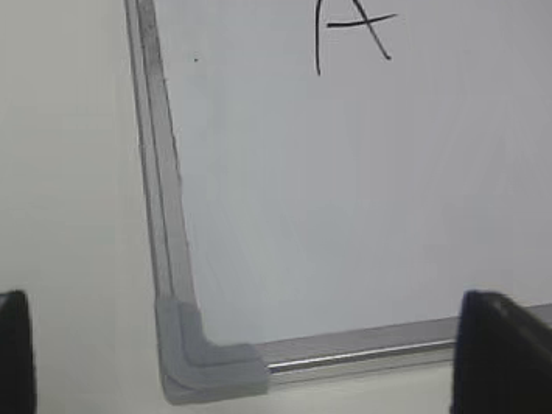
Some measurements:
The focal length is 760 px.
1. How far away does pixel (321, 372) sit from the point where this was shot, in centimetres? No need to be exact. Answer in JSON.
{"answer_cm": 36}
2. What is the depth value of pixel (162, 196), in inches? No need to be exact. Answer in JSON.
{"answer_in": 16}
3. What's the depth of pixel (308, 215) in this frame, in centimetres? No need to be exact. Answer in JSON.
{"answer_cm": 40}
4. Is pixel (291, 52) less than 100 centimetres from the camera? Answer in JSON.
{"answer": true}
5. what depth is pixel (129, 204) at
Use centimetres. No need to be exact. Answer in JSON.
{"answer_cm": 40}
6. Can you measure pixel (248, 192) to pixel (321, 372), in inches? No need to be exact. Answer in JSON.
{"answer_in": 4}
